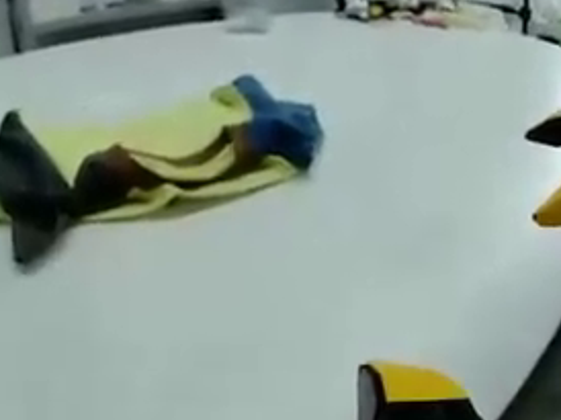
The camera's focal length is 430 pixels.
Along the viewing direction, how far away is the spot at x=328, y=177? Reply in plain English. 16.5 inches.
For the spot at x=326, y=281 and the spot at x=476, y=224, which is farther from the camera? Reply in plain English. Farther: the spot at x=476, y=224
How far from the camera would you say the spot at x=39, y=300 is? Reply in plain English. Estimated at 9.7 inches.
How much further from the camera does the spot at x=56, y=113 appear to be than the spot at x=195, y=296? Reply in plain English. That's about 10.3 inches.
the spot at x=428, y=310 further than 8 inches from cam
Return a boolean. True
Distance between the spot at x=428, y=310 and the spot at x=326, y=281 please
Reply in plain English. About 2.9 inches, straight-line.
